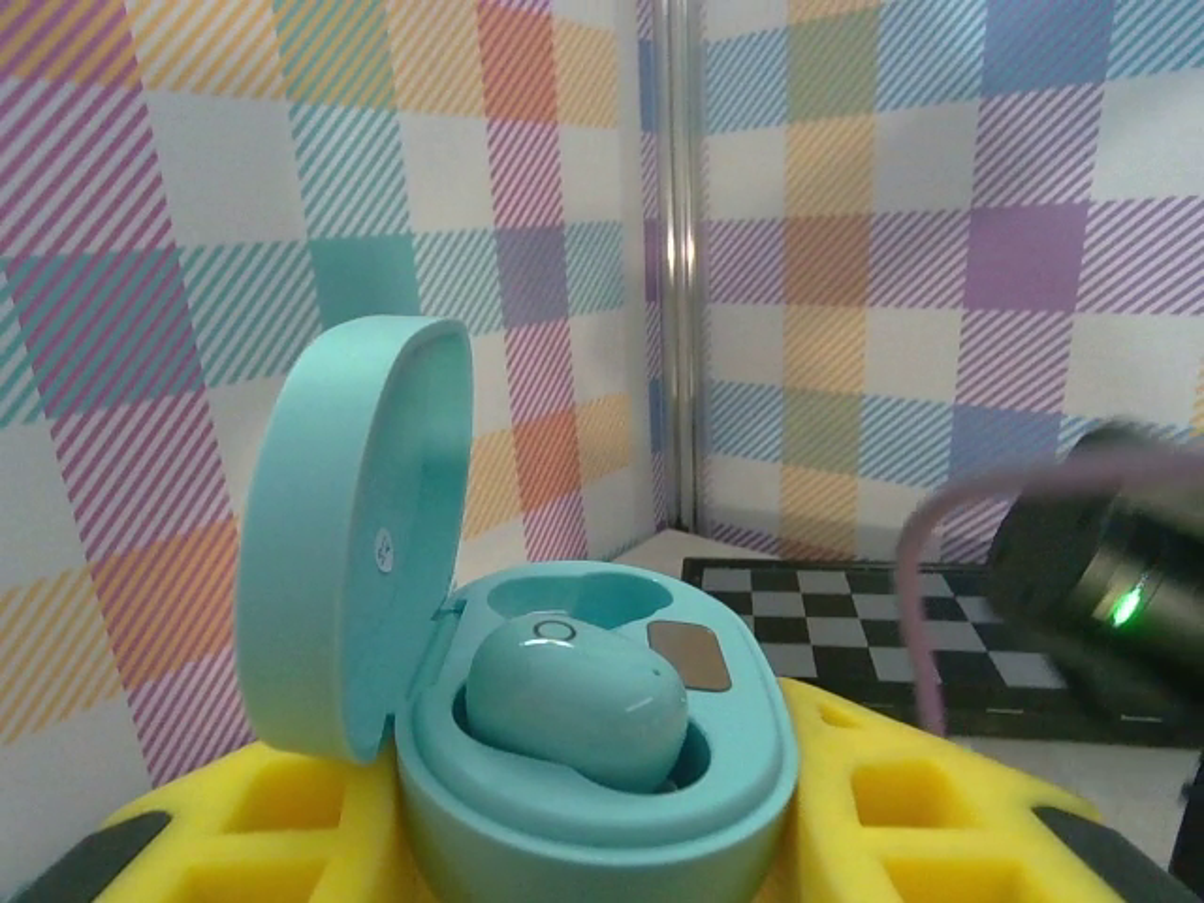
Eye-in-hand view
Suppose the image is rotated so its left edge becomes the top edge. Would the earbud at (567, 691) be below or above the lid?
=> below
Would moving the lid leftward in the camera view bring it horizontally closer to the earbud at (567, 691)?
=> no
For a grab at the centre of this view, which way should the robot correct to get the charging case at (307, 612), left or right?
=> left
